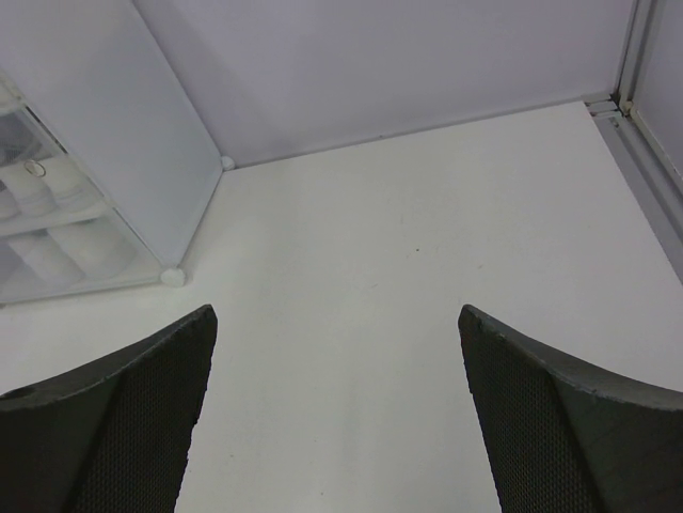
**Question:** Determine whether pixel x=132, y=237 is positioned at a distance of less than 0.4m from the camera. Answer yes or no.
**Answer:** no

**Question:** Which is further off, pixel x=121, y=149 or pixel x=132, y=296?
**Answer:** pixel x=132, y=296

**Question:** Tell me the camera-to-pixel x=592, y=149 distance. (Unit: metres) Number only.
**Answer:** 0.59

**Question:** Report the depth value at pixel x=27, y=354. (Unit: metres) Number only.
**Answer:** 0.66

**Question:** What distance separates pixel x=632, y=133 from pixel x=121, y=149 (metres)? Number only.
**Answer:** 0.73

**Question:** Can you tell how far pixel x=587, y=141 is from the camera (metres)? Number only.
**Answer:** 0.60

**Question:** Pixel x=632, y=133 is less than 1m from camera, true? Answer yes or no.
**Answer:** yes

